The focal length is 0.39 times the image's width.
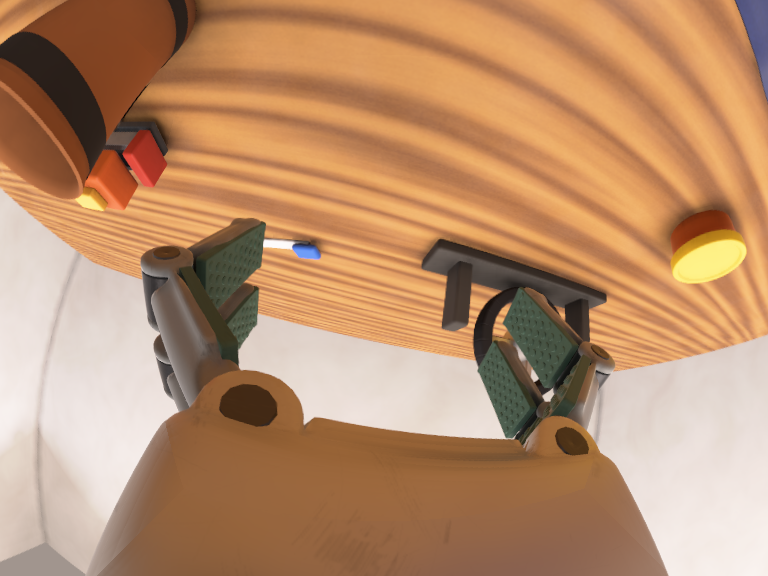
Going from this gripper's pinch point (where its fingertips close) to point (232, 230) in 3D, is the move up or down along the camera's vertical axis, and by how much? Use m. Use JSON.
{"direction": "up", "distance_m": 0.028}

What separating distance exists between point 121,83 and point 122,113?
1.8cm

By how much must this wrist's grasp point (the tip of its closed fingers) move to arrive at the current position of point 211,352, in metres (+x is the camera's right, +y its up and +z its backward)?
(-0.031, -0.004, 0.083)

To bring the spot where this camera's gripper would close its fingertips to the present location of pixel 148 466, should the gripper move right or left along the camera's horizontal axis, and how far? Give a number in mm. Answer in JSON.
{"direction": "left", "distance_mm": 27}

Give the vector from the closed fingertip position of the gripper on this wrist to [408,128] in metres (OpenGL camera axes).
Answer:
(0.013, 0.097, -0.020)

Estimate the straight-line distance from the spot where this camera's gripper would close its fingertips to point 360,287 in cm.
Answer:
28.0

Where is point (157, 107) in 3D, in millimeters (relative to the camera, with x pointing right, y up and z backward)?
(-158, 126, -137)

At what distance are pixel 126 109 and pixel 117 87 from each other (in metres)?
0.021

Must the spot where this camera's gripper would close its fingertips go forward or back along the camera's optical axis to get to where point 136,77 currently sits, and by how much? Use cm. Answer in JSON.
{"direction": "back", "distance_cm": 6.3}

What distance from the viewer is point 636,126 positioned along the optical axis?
3.91 inches

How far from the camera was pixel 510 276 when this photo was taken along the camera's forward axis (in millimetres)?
267

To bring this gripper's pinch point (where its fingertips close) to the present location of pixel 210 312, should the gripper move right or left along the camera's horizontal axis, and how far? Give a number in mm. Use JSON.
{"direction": "left", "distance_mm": 35}

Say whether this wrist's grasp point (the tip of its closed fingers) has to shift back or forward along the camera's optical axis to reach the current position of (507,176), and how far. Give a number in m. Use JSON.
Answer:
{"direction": "forward", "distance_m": 0.038}

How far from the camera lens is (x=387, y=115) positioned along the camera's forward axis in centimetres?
14.3

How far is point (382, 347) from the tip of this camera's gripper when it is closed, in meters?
1.191

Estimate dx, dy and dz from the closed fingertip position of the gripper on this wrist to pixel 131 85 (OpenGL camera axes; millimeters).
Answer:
(-99, 87, 63)

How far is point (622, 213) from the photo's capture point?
6.37 inches

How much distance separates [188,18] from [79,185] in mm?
92

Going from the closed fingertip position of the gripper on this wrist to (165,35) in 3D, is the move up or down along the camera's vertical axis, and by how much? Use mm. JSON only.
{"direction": "up", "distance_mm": 115}

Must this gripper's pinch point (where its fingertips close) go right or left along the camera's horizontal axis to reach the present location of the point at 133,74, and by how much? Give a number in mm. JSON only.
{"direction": "left", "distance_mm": 97}
